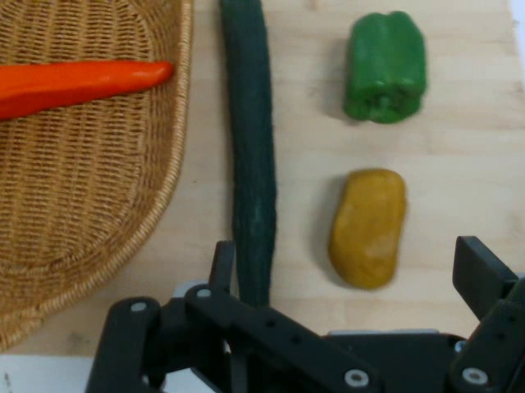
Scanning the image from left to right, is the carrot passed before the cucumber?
yes

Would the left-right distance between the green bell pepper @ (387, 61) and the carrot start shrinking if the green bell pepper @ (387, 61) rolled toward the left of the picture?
yes

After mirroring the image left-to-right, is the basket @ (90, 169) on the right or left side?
right

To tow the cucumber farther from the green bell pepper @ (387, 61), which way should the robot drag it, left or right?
left

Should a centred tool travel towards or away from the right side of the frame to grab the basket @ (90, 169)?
away from

